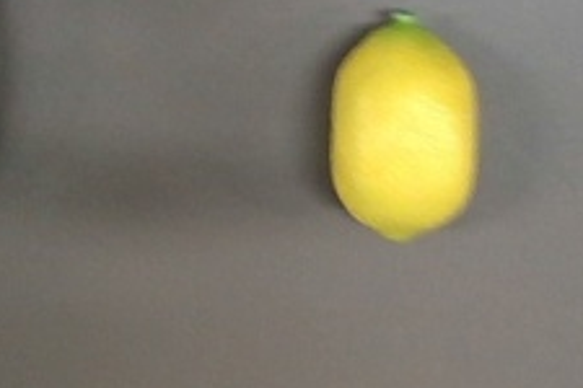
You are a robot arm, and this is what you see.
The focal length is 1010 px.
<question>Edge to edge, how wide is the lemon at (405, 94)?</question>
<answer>5.6 cm</answer>
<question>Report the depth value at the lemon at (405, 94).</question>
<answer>38.2 cm</answer>
